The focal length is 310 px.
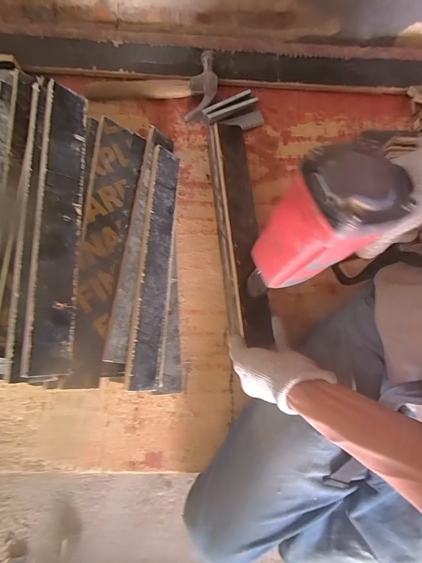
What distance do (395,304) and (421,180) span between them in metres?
0.154

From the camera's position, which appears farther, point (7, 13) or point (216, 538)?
point (7, 13)

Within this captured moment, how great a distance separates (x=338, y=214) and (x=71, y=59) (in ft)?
2.007

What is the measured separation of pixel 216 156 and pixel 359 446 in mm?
452

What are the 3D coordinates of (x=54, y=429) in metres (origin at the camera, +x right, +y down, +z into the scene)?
(-0.235, 0.221, 0.463)

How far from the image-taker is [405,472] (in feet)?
0.888

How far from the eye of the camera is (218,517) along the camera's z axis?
417mm

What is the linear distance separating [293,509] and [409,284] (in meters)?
0.322

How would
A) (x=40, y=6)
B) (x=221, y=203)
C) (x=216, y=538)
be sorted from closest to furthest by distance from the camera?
(x=216, y=538), (x=221, y=203), (x=40, y=6)

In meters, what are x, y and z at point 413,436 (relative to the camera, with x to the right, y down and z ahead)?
(0.185, 0.141, 0.282)

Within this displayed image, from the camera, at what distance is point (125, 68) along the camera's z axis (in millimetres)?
574

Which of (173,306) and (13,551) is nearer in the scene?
(173,306)

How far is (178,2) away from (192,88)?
0.189 meters

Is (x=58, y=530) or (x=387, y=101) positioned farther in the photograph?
(x=58, y=530)

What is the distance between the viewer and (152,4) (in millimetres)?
595

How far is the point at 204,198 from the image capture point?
1.816 feet

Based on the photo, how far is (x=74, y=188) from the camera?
0.400 metres

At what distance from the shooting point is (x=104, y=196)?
0.431 metres

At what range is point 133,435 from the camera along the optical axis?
46.9cm

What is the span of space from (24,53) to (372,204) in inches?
25.49

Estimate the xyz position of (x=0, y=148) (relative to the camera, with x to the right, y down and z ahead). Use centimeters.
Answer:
(-26.2, -16.5, 38.5)

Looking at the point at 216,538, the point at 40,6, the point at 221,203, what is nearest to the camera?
the point at 216,538

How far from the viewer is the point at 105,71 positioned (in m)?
0.574
